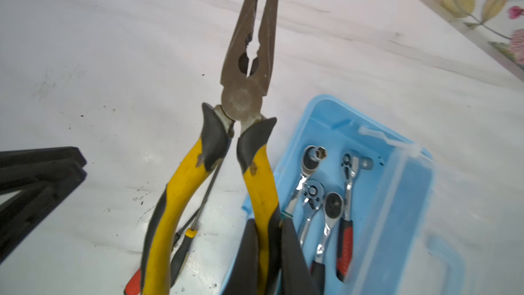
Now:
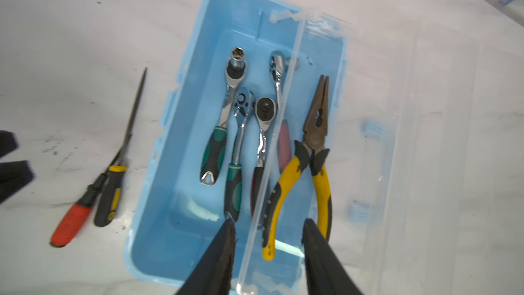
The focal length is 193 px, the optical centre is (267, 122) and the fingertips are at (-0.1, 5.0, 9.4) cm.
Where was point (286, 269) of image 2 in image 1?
out of view
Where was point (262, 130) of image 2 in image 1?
[327, 226]
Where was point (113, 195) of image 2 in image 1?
[184, 258]
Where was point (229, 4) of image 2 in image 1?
[323, 108]
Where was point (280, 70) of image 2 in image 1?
[355, 169]
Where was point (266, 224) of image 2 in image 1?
out of view
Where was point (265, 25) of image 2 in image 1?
[348, 127]
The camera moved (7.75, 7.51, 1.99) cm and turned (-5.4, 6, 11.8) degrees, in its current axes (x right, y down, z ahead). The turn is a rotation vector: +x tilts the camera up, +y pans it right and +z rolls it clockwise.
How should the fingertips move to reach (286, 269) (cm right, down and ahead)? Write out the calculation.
Match in image 1: out of view, so can't triangulate
Depth ≈ 17.8 cm
Right of the camera ≈ 1.8 cm
Down from the camera ≈ 12.8 cm
Offset = (right, down, depth) - fingertips = (1.8, 12.8, 17.8) - (-0.1, 5.0, 9.4) = (1.9, 7.8, 8.4) cm
Between the fingers? no
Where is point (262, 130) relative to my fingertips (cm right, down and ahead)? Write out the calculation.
Match in image 1: (327, 226)
Lens distortion: small, but non-square pixels can throw off triangulation
Depth ≈ 24.4 cm
Right of the camera = (x - centre x) * depth / focal length = (262 - 267) * 24.4 / 193 = -0.6 cm
Down from the camera = (y - centre y) * depth / focal length = (130 - 122) * 24.4 / 193 = 1.0 cm
Offset = (right, down, depth) - fingertips = (-0.6, 1.0, 24.4) - (-0.1, 5.0, 9.4) = (-0.5, -4.0, 15.0) cm
Between the fingers? no
